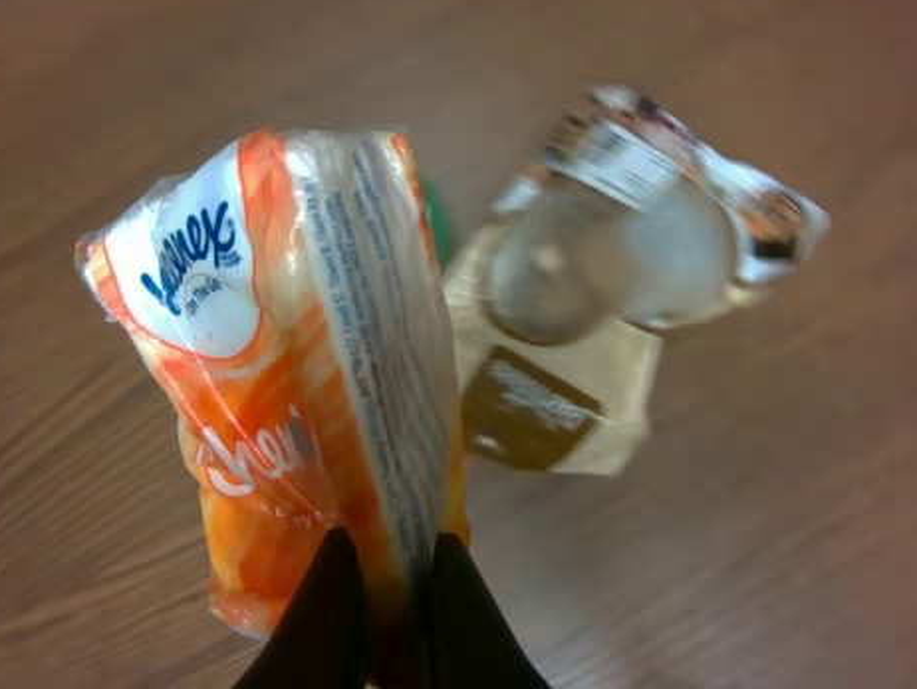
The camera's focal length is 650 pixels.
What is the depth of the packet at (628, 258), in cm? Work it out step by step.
Physical span ≈ 20.4 cm
Endpoints: (477, 450), (713, 151)
Span in pixels = √((713 - 477)² + (450 - 151)²) = 381 px
Distance from the camera = focal length × physical span / span in pixels = 650 × 20.4 / 381 = 34.8 cm
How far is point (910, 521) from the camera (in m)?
0.372
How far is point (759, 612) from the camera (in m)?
0.380
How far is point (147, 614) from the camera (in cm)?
41.1
